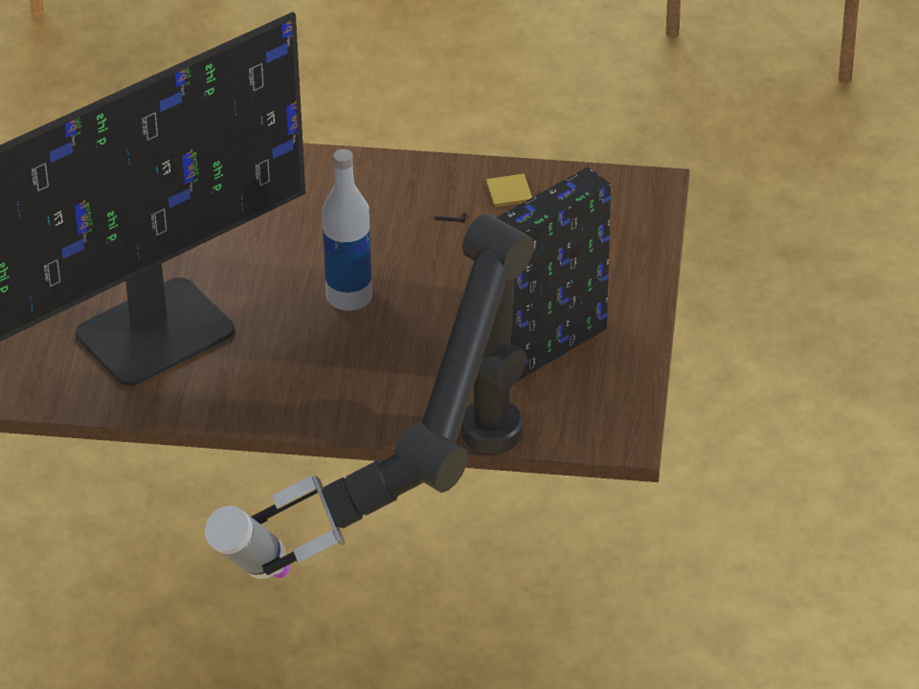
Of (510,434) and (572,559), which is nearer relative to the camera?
(510,434)

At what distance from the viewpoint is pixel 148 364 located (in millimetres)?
5441

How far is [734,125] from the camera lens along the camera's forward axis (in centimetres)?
686.4

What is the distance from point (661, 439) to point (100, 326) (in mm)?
935

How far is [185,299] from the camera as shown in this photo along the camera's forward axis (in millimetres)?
5551

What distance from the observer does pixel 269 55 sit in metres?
5.294

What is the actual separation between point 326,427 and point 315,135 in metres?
1.608

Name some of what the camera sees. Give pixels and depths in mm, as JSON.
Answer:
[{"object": "tile", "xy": [508, 189], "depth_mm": 5742}, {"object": "bottle", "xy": [244, 541], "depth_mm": 4816}]

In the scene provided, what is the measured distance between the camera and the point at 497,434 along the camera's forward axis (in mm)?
5283

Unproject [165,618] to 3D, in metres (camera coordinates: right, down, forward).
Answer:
(-0.514, 0.478, 5.919)

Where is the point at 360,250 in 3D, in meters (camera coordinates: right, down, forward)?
(-0.159, -0.152, 5.460)

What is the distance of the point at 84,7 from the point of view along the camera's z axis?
7165 mm

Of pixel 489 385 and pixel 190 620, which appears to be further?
pixel 190 620

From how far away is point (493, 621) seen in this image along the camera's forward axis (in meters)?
5.906

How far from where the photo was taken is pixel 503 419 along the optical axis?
17.326ft

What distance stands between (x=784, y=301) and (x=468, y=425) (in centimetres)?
135.0

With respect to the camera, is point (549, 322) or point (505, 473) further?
point (505, 473)

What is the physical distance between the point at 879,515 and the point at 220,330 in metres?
1.322
